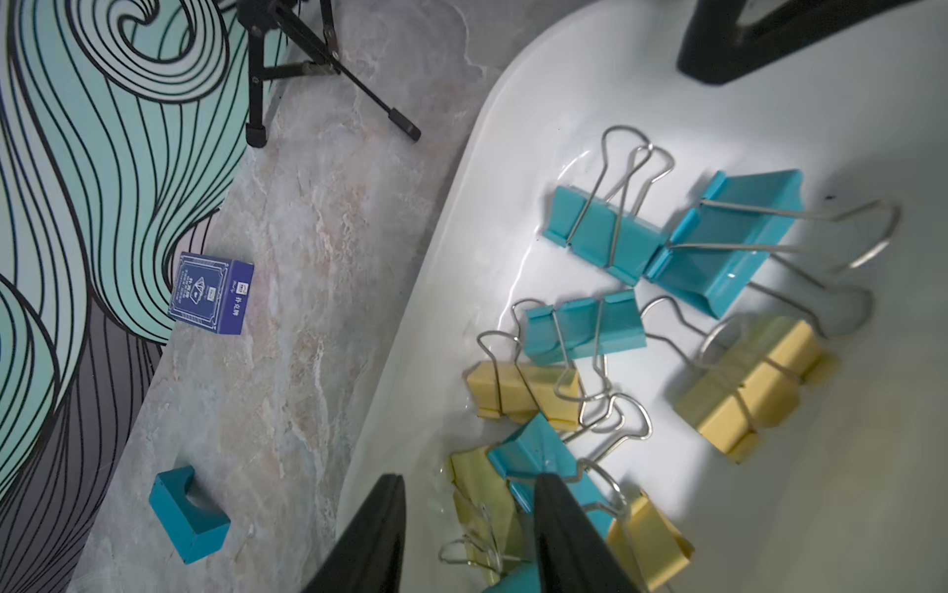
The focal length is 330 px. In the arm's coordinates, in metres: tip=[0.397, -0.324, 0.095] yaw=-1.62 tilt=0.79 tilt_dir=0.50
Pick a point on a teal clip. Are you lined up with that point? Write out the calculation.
Teal clip: at (533, 452)
Where the gripper would land if lowered straight down: (532, 445)
Offset right in the image ~ 0.000 m
Offset up in the image ~ -0.003 m
Image right, in the arm's axes = (cos(yaw), sin(yaw)) = (cos(-1.62), sin(-1.62)) = (-0.049, -0.999)
Image up, in the arm's axes = (-sin(yaw), cos(yaw)) = (0.999, -0.049)
Move = offset right * image right + offset up * image up = 0.000 * (-0.049, -0.999) + (-0.003) * (0.999, -0.049) = (-0.003, 0.000) m
New position = tip + move = (0.397, -0.324) + (-0.003, 0.000) = (0.394, -0.324) m
Length of the move = sqrt((-0.003)**2 + 0.000**2) = 0.003 m
Lined up (within 0.02 m)? 0.003 < 0.02, so yes
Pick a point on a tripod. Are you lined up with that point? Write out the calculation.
Tripod: at (287, 67)
Where the gripper would land if lowered straight down: (532, 445)
Offset right in the image ~ -0.183 m
Offset up in the image ~ 0.250 m
Image right, in the arm's axes = (cos(yaw), sin(yaw)) = (cos(-1.62), sin(-1.62)) = (-0.049, -0.999)
Image up, in the arm's axes = (-sin(yaw), cos(yaw)) = (0.999, -0.049)
Move = offset right * image right + offset up * image up = -0.183 * (-0.049, -0.999) + 0.250 * (0.999, -0.049) = (0.259, 0.171) m
New position = tip + move = (0.397, -0.324) + (0.259, 0.171) = (0.656, -0.153) m
Length of the move = sqrt(0.259**2 + 0.171**2) = 0.310 m
Lined up (within 0.02 m)? 0.310 >= 0.02, so no
